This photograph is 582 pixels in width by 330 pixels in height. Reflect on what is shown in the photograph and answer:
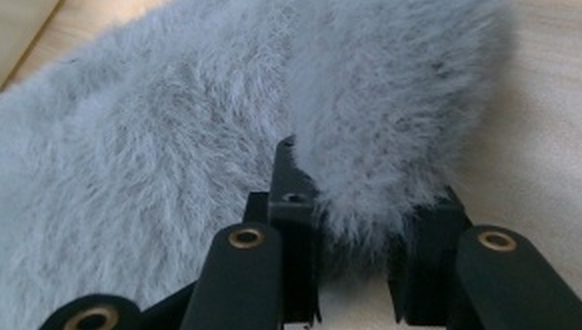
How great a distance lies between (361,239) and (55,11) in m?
0.287

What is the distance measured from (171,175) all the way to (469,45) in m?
0.088

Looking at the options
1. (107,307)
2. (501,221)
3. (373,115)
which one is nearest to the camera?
(107,307)

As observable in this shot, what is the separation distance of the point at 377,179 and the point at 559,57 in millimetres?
73

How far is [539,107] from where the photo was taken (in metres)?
0.114

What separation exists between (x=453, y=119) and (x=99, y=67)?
16.1 centimetres

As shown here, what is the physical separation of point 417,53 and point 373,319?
0.067m

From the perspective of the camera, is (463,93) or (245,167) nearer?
(463,93)

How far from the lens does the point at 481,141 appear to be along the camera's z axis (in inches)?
4.69

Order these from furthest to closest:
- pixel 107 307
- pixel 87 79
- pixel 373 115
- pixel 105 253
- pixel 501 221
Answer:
pixel 87 79
pixel 105 253
pixel 501 221
pixel 373 115
pixel 107 307

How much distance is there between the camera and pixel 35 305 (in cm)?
14.3

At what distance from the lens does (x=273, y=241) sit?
7.3 cm

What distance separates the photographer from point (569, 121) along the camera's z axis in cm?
10.9

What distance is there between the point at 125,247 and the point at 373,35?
93 millimetres

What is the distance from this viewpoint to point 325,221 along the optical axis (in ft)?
0.280

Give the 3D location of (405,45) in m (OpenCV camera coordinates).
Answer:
(0.022, -0.023, 0.081)

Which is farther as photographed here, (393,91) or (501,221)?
(501,221)

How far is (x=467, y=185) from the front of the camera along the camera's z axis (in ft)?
0.385

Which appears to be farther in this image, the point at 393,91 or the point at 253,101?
the point at 253,101

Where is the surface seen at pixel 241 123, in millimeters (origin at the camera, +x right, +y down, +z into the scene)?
(-14, -12, 121)

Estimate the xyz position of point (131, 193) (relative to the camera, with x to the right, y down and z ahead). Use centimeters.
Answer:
(-4.9, 0.8, 13.5)

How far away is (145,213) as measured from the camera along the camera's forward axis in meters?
0.129

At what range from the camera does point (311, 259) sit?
0.261 feet
